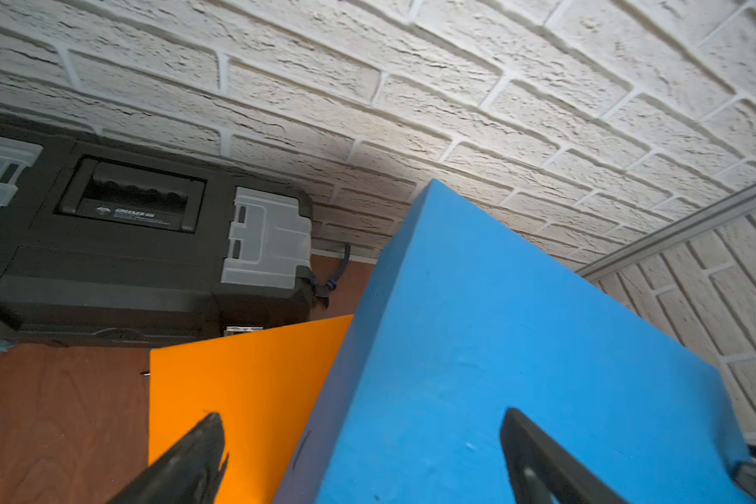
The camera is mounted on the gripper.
The black toolbox seen at (122, 261) never gets reached by a sideways scan starting at the image centre if the scan goes which way, left or right?
Options: left | right

right

In photo terms, if a rope tied to the black toolbox seen at (122, 261) is pulled leftwards, does the black toolbox seen at (122, 261) move away from the centre or toward the centre?
Options: toward the centre | away from the centre

away from the centre

Facing the same way as the lens, would the orange lid seen at (239, 383) be off to your right or left?
Options: right | left

left

